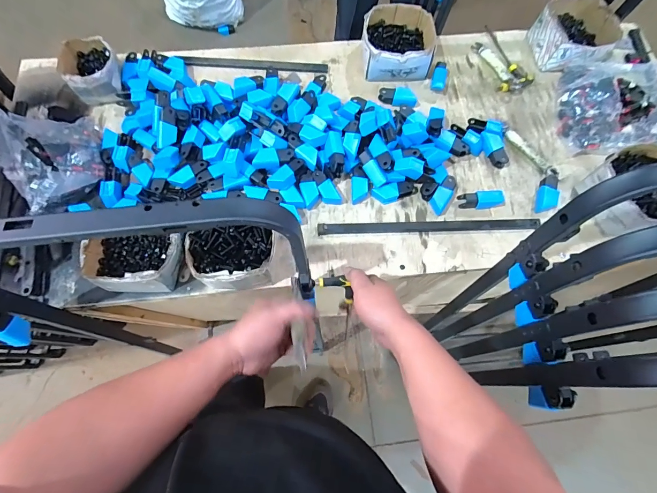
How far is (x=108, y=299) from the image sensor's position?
0.646 meters

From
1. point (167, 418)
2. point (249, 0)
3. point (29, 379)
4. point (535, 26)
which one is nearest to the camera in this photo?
point (167, 418)

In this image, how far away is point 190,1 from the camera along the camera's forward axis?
1.646m

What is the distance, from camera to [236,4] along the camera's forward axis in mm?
1859

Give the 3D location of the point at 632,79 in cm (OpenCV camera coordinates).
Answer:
(76.1, -41.8, 83.4)

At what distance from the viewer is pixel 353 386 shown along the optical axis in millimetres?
1272

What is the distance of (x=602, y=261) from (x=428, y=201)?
0.338 m

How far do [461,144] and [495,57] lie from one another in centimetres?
29.4

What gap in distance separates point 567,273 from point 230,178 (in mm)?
594

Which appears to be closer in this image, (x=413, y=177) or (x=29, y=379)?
(x=413, y=177)

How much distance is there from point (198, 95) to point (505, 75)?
714mm

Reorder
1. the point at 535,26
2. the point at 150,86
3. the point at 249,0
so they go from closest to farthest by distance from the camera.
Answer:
the point at 150,86 < the point at 535,26 < the point at 249,0

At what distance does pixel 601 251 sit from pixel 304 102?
1.923 ft

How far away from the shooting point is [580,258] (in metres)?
0.426

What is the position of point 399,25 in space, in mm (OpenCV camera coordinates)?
(176, -547, 818)

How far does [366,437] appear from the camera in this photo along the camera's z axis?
1221mm

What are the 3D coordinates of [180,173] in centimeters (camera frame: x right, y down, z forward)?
(-31.1, -15.3, 69.1)

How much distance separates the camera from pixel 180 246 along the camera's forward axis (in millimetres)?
610

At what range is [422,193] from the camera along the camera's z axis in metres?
0.688

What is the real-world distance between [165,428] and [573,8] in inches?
49.14

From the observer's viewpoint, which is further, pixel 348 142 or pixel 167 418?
pixel 348 142

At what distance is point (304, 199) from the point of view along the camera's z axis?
2.224 feet

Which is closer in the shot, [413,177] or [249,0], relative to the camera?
[413,177]
